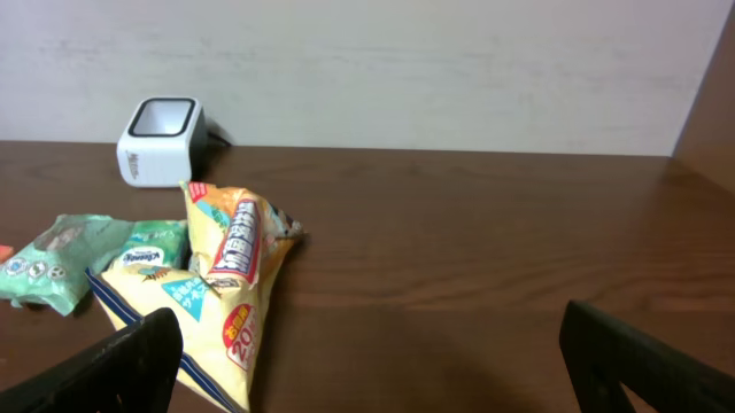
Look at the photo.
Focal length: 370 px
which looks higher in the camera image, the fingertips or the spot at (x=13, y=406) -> The fingertips.
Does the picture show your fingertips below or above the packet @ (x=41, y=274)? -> Below.
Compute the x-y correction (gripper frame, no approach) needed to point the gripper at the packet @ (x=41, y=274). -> Left: 0.254 metres, then down: 0.099 metres.
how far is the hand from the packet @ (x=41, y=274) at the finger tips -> 0.320 metres.
